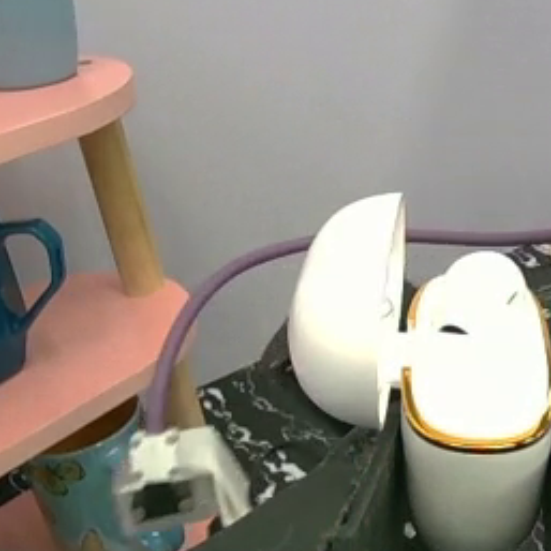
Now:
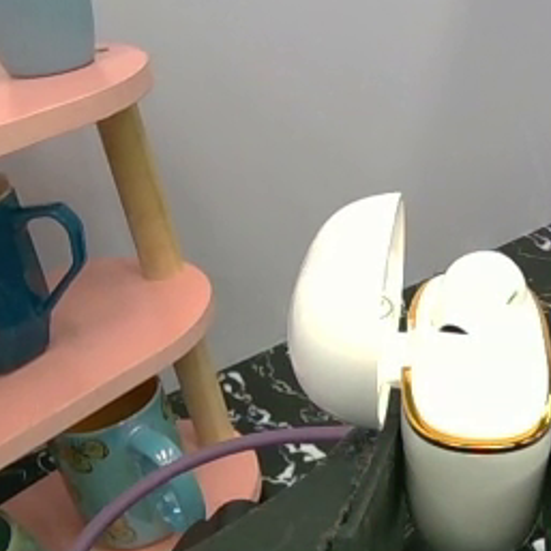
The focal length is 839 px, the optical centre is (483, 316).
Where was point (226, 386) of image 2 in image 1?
[205, 403]
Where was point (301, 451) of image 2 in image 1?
[282, 470]
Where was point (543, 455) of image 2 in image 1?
on the gripper
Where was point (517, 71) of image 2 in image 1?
[504, 89]
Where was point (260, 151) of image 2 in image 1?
[244, 165]
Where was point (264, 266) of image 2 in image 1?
[246, 282]
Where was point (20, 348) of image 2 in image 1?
out of view
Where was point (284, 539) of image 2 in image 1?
on the gripper
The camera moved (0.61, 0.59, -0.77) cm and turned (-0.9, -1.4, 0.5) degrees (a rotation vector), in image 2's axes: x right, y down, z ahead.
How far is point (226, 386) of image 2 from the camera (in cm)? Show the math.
Same point in image 1: (205, 403)
Lens distortion: small
Corrected for the turn = (205, 403) rotated by (0.9, 1.4, -0.5) degrees = (229, 391)
Parallax in y = 391 - 386 = 5 px, too small to triangulate
Estimated depth: about 83.8 cm
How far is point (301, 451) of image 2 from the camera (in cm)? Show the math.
Same point in image 1: (282, 470)
Lens distortion: small
Corrected for the turn = (282, 470) rotated by (0.9, 1.4, -0.5) degrees = (305, 457)
Parallax in y = 457 - 451 = 6 px, too small to triangulate
Estimated depth: about 74.4 cm
